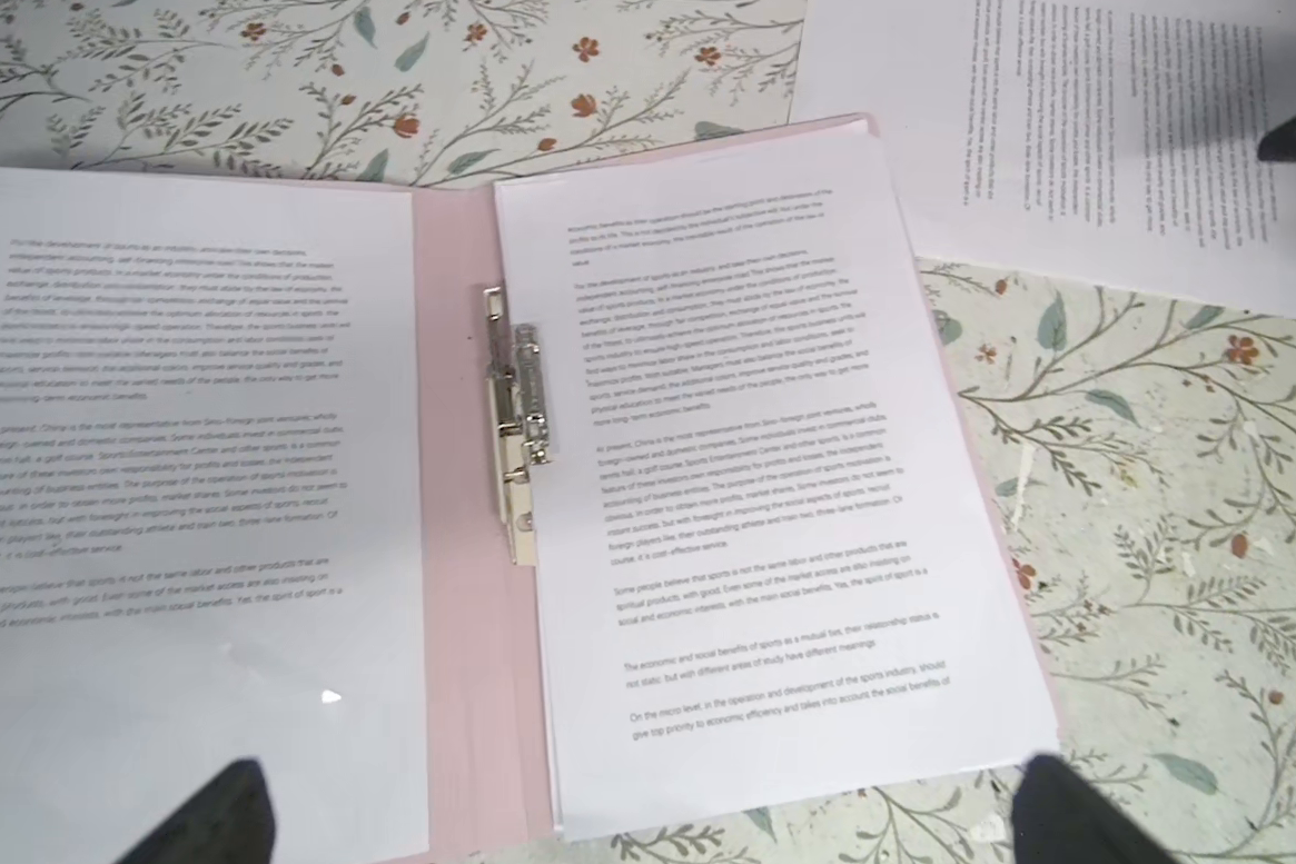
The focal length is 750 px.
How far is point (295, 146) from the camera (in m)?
0.44
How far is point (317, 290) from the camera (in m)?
0.38
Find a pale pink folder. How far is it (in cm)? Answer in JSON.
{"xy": [478, 592], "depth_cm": 34.8}
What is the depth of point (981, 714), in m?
0.32
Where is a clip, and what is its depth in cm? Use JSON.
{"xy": [516, 351], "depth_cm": 37.9}
